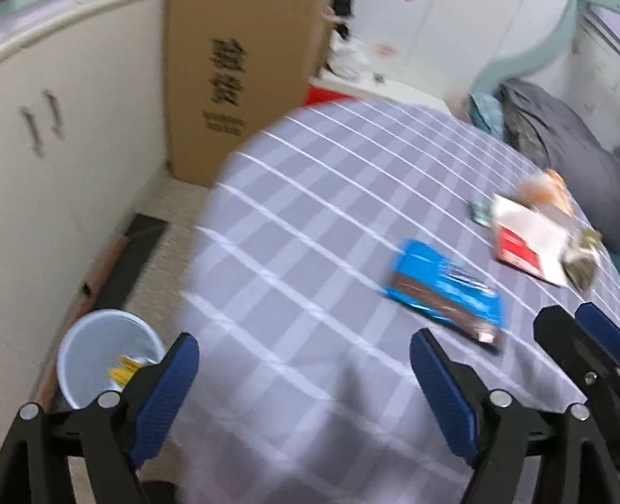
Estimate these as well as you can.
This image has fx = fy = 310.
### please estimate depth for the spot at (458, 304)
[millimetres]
183 mm.

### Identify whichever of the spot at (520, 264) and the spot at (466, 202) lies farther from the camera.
The spot at (466, 202).

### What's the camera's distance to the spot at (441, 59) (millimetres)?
1232 mm.

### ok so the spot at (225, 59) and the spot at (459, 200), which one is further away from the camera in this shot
The spot at (225, 59).

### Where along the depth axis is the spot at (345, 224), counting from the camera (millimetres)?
219 mm.

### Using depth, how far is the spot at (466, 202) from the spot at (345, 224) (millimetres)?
144 mm.

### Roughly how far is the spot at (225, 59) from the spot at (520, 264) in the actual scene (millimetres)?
904 mm.

